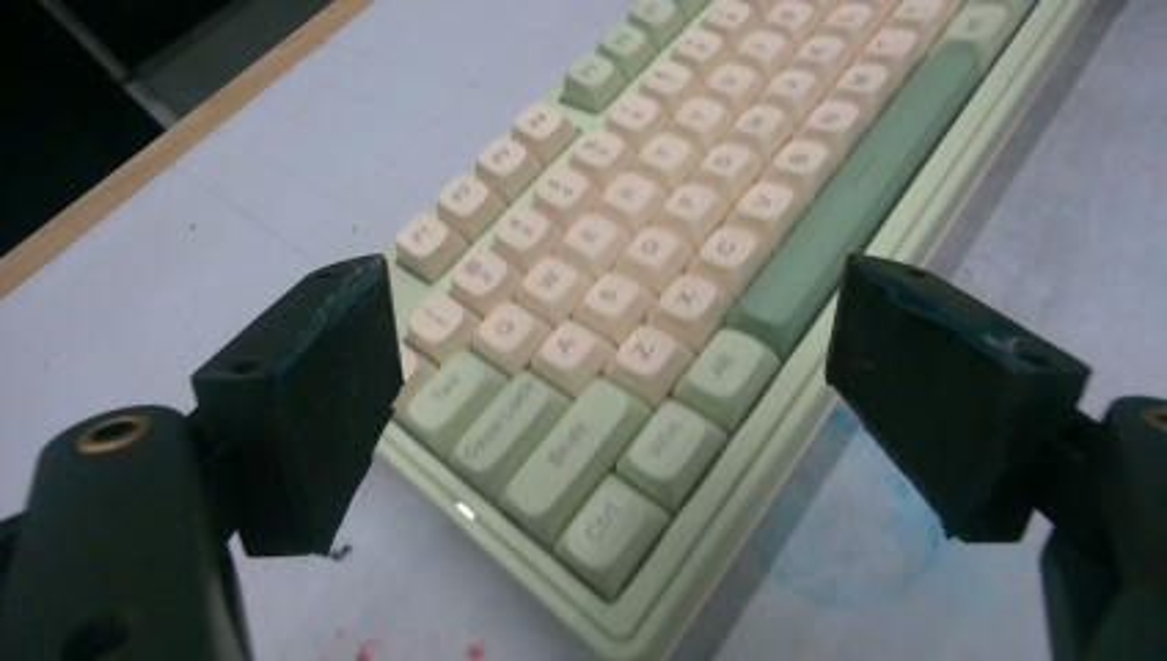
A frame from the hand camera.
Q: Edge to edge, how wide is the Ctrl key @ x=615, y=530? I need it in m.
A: 0.017 metres
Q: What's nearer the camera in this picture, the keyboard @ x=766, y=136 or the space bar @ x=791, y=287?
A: the space bar
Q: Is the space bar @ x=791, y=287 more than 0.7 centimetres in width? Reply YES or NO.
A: YES
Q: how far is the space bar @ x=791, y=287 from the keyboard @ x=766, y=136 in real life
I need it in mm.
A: 57 millimetres
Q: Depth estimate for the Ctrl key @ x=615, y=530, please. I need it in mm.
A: 129 millimetres
